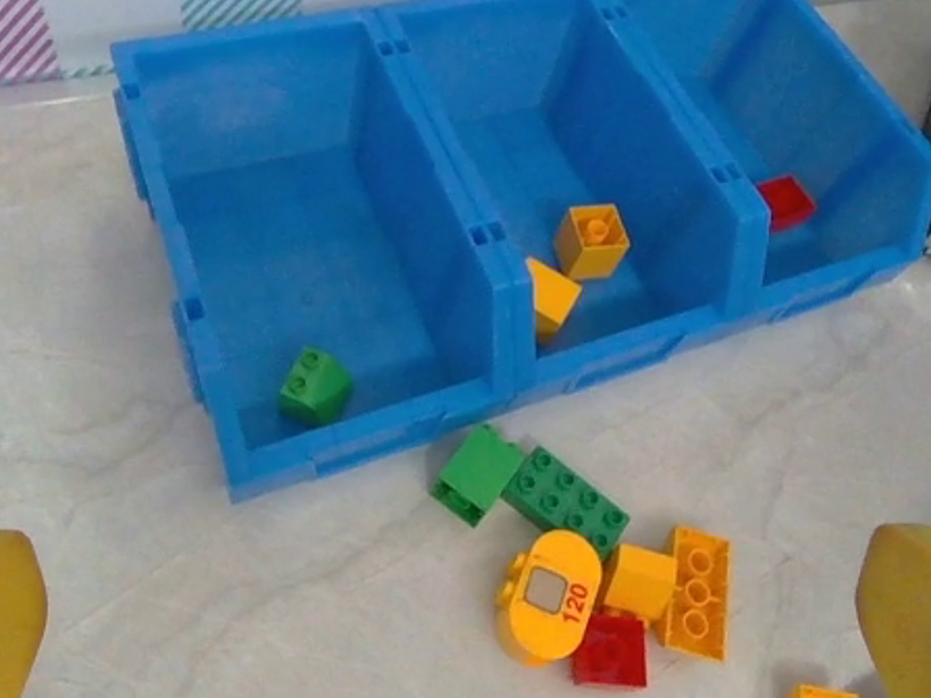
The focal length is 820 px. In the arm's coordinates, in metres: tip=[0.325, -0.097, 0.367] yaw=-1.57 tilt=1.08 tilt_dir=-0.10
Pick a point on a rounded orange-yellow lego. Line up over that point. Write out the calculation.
Rounded orange-yellow lego: pixel (549, 601)
Spot straight below the gripper: below the image
Offset right in the image: about 0.109 m
Offset up in the image: about 0.071 m
Image right, in the arm's axes = (cos(yaw), sin(yaw)) = (cos(-1.57), sin(-1.57)) = (0.001, -1.000)
Image up, in the arm's axes = (-sin(yaw), cos(yaw)) = (1.000, 0.001)
Move = offset right * image right + offset up * image up = 0.109 * (0.001, -1.000) + 0.071 * (1.000, 0.001) = (0.071, -0.109) m
Goal = tip + move = (0.325, -0.097) + (0.071, -0.109) = (0.396, -0.206) m
Distance to move = sqrt(0.071^2 + (-0.109)^2) = 0.130 m
Lined up before moving (within 0.02 m)? 0.130 >= 0.02, so no
